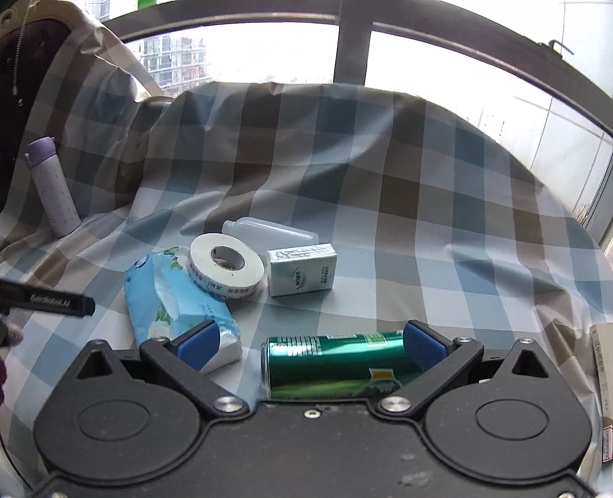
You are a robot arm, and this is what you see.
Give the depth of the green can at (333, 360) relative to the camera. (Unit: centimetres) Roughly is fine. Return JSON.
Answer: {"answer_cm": 21}
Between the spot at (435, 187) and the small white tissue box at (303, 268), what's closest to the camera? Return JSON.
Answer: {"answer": "small white tissue box at (303, 268)"}
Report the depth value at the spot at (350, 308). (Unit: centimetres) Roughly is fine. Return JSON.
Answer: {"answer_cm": 32}
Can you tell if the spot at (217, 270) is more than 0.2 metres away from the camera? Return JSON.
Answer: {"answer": true}
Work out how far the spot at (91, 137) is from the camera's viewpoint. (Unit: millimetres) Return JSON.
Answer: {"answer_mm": 397}
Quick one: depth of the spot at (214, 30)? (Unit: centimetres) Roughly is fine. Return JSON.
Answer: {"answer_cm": 55}
